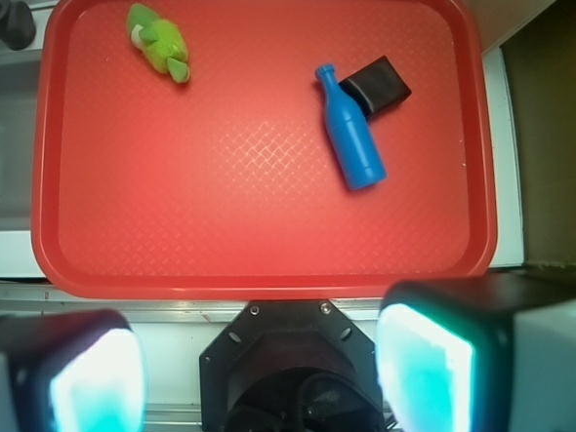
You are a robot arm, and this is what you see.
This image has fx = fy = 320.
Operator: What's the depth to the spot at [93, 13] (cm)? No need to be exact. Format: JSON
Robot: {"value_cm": 28}
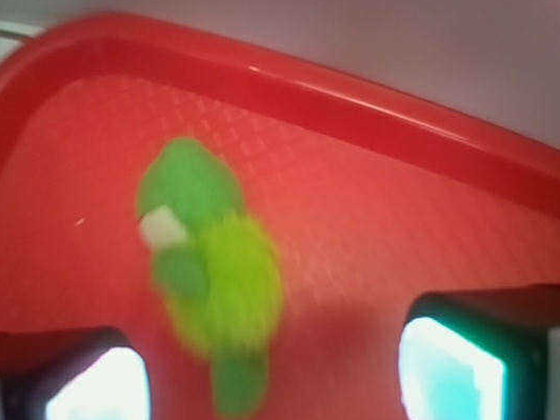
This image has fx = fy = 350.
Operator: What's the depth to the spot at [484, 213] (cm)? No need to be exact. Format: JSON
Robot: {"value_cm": 13}
